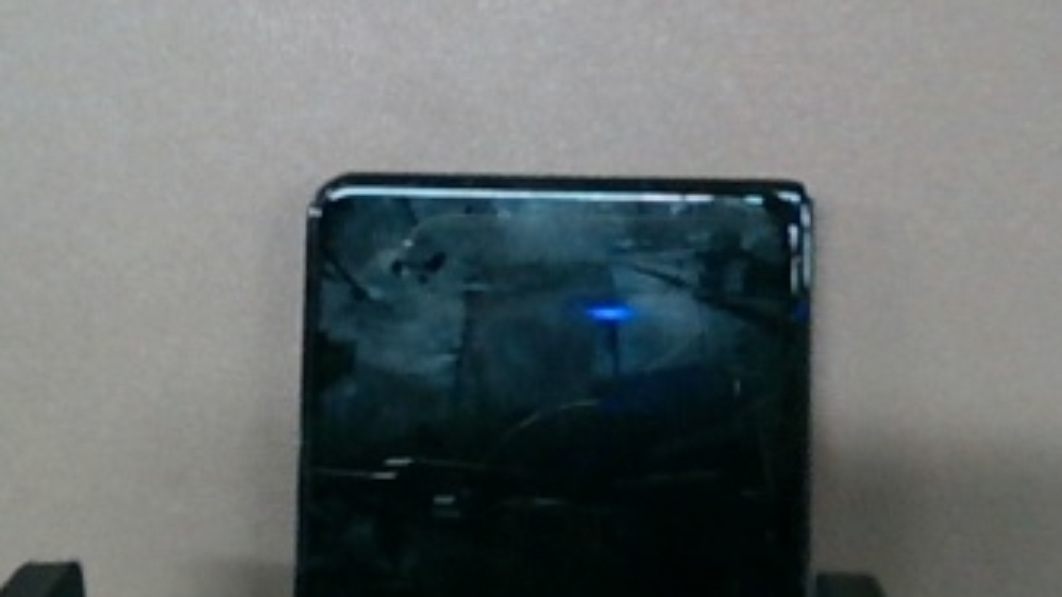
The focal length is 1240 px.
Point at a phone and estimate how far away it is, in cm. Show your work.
Pixel: (553, 483)
Endpoints: (298, 542), (805, 552)
Apparent size = √((805 - 298)² + (552 - 542)²) = 507 px
Real size ≈ 7.0 cm
Distance from the camera = focal length × real size / apparent size = 1240 × 7.0 / 507 = 17.1 cm
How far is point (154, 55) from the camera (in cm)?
19.0
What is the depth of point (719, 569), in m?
0.168
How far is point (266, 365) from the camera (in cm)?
18.5
